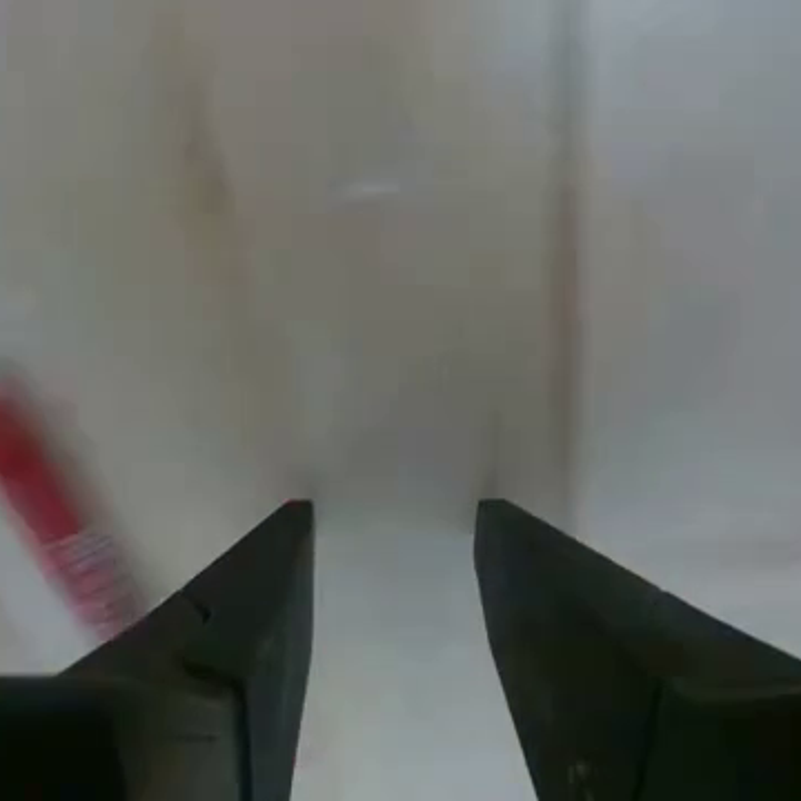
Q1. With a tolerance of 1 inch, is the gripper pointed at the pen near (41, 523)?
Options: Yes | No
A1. No

